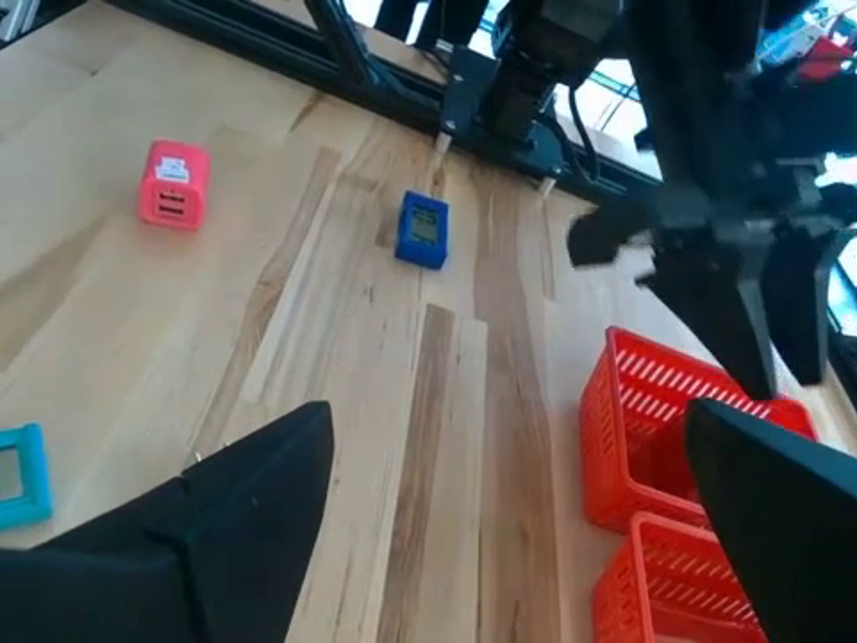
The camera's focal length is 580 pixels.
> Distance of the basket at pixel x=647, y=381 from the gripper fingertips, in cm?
approx 28.7 centimetres
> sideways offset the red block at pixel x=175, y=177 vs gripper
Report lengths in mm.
Just about 175 millimetres to the left.
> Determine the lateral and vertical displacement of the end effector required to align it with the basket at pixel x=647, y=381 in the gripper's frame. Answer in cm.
It's 10.7 centimetres to the right and 11.3 centimetres down.
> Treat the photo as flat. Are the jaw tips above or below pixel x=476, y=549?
The jaw tips appear above pixel x=476, y=549 in the photo.
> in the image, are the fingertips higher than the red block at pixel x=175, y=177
No.
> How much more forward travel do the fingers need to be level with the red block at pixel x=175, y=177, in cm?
Close to 23.6 centimetres.
